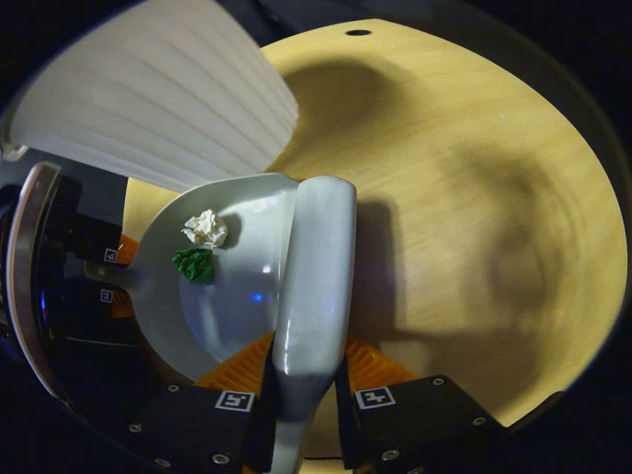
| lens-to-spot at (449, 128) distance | 15 centimeters |
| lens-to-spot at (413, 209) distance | 15 centimeters |
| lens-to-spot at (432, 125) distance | 16 centimeters |
